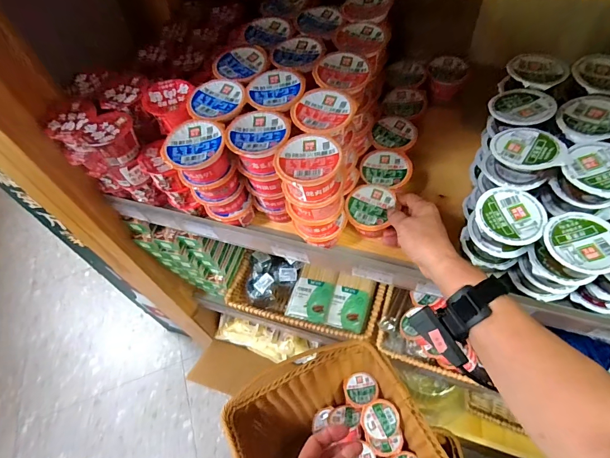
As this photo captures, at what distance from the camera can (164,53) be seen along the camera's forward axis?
2.007 ft

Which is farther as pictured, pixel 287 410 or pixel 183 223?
pixel 287 410

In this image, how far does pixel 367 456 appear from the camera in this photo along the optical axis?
2.394 feet

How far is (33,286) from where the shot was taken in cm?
171.8

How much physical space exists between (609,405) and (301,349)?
2.629ft

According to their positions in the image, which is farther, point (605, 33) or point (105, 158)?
point (605, 33)

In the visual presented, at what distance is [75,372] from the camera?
148.8 cm

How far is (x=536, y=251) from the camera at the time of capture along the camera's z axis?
37.7 cm

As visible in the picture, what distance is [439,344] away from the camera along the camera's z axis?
0.377 m

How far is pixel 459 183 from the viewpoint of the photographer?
557 millimetres

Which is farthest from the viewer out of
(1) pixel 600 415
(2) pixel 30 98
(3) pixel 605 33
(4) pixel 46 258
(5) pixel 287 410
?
(4) pixel 46 258

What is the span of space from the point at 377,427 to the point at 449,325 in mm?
459

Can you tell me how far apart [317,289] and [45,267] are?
161.1 centimetres

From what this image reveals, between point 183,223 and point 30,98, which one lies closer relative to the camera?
point 30,98

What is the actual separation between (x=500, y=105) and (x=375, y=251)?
0.801 ft

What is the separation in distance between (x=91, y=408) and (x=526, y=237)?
62.94 inches

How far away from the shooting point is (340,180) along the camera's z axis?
41.8cm

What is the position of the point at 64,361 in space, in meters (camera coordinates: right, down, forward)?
(-0.983, 0.542, 1.509)

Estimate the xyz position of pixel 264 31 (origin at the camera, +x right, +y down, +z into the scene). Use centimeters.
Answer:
(-5.9, -29.0, 52.7)

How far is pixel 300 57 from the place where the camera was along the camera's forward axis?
487 millimetres

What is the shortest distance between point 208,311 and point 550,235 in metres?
0.870

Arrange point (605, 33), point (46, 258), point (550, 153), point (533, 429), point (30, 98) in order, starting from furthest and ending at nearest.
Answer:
point (46, 258), point (605, 33), point (30, 98), point (550, 153), point (533, 429)

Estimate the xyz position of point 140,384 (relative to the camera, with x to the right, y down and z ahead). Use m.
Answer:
(-0.632, 0.600, 1.406)
